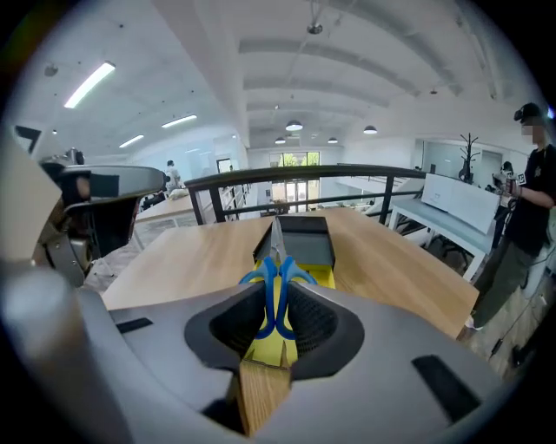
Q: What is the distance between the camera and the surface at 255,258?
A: 31.9 centimetres from the camera.
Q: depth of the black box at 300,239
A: It's roughly 40.2 centimetres from the lens.
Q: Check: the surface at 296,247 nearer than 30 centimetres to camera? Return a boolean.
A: false
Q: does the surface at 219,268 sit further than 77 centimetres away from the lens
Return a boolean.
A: false
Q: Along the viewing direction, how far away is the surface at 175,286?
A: It's 29.4 centimetres away.
